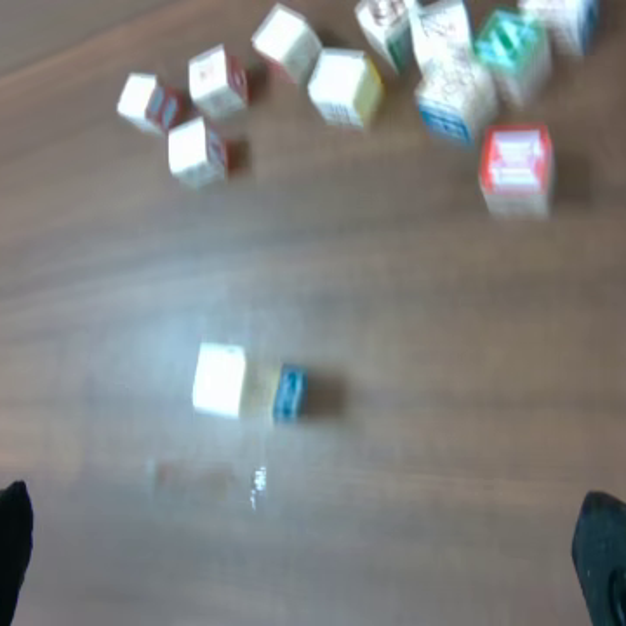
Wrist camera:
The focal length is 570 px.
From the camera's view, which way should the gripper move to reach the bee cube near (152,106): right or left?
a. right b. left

b. left

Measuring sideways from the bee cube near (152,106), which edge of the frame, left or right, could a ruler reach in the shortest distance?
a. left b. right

a. left

